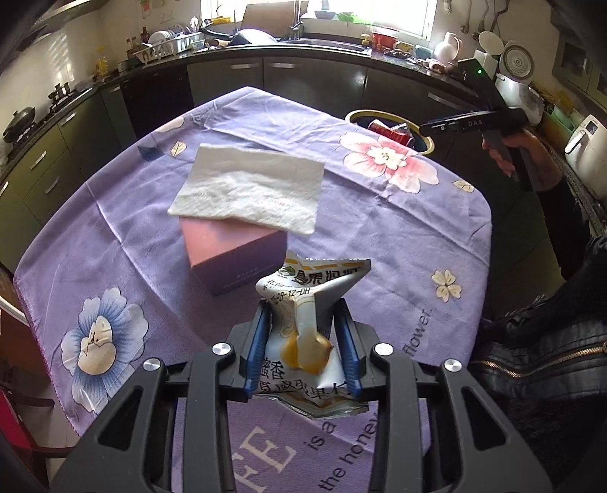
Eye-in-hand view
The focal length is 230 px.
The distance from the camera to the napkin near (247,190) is 0.192m.
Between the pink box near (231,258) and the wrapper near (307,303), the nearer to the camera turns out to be the wrapper.
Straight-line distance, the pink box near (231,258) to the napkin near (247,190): 0.062m.
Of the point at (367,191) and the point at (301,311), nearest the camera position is the point at (301,311).
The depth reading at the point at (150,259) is 0.214m.
